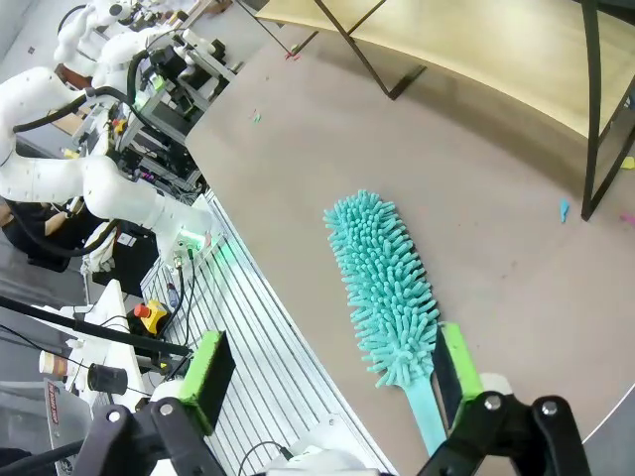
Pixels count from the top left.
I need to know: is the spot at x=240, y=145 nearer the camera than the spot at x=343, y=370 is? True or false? false
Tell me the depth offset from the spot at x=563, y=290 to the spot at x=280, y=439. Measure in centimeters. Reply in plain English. Estimated 31 cm.
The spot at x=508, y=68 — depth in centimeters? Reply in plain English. Roughly 31 cm.
